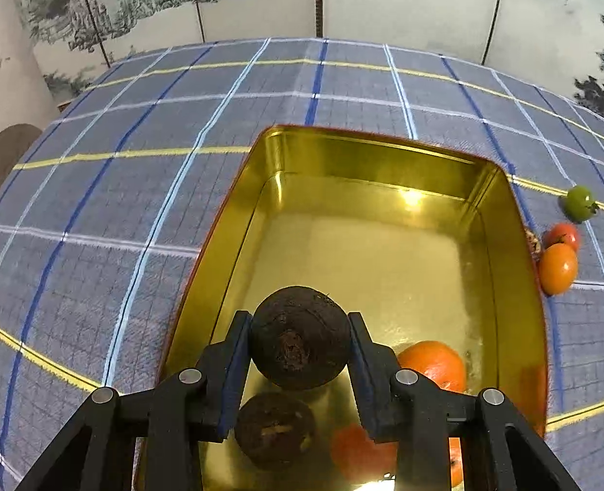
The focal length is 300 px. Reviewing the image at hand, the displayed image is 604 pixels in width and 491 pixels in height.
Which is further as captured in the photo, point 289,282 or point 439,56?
point 439,56

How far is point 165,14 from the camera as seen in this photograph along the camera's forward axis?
781mm

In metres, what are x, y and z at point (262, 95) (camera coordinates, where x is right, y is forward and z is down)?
(-0.046, 0.317, -0.176)

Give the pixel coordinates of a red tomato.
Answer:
(563, 236)

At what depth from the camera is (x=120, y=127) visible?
303mm

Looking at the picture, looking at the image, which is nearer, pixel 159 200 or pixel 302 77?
pixel 159 200

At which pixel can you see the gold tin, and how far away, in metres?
[517, 253], 0.148 metres

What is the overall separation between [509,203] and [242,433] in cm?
20.4

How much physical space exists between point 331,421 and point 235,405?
8.5cm

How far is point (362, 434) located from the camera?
0.376 ft

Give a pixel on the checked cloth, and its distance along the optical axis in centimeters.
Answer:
[77, 229], 21.5 centimeters

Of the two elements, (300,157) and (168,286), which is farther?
(300,157)

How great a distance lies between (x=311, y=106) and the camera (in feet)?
0.98

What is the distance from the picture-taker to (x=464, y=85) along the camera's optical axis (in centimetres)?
34.9

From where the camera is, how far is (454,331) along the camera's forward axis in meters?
0.16

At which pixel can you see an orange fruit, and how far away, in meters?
(434, 365), 0.122 meters

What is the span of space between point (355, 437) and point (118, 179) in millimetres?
286

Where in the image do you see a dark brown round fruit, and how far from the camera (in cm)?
(302, 337), 10.1 cm

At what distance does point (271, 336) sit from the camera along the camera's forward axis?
0.340 feet

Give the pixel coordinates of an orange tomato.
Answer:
(558,269)

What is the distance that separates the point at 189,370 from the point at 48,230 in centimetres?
26.4

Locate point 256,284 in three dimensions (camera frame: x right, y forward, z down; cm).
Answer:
(-2.8, 18.3, 2.4)

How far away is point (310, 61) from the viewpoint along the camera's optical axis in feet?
1.23
